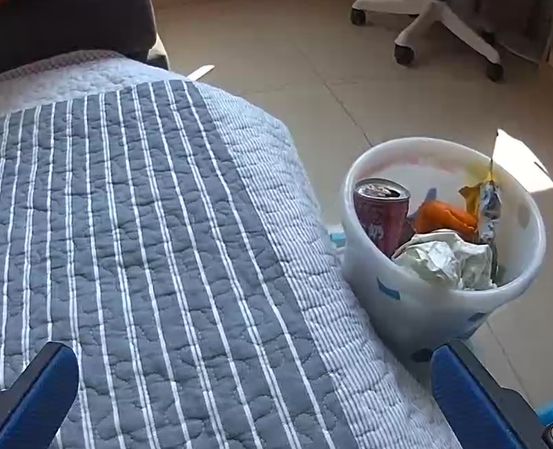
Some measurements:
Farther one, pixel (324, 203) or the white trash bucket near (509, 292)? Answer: Pixel (324, 203) is further.
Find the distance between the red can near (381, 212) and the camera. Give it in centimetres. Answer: It's 32.6 cm away.
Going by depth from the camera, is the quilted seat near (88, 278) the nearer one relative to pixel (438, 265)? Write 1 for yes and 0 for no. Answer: 0
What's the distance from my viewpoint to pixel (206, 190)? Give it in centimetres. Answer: Pixel (206, 190) sits about 38.9 cm away.
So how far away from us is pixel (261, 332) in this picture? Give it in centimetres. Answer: Close to 29.4 cm.
